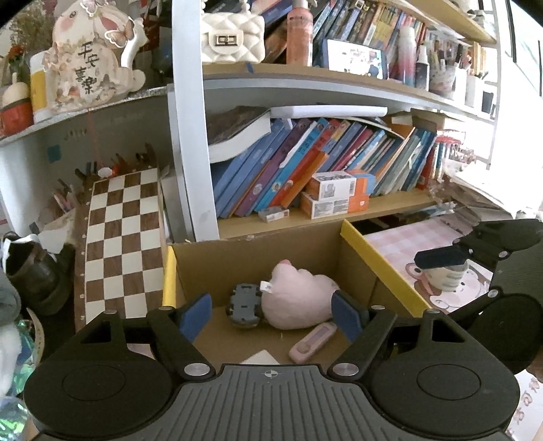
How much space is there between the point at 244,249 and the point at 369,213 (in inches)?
13.24

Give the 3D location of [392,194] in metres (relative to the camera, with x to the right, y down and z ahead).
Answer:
(0.326, -0.108, 0.626)

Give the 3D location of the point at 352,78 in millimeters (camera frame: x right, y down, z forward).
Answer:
(138, -270, 363)

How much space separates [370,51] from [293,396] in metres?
0.566

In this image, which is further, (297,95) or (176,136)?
(297,95)

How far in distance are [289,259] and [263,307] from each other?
0.254ft

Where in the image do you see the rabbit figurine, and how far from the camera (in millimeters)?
(85,71), 212 millimeters

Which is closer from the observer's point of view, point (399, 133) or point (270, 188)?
point (270, 188)

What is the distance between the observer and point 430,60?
0.425 m

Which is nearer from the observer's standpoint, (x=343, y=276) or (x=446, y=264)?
(x=446, y=264)

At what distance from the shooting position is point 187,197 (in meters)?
0.368

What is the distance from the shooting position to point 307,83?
45.5 cm

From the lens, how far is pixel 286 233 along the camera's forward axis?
32.3cm

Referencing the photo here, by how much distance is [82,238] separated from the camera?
308mm

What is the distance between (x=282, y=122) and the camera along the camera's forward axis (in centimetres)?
42.2

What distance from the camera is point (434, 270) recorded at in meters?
0.374

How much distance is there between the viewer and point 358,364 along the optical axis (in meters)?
0.061

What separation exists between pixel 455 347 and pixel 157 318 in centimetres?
10.6
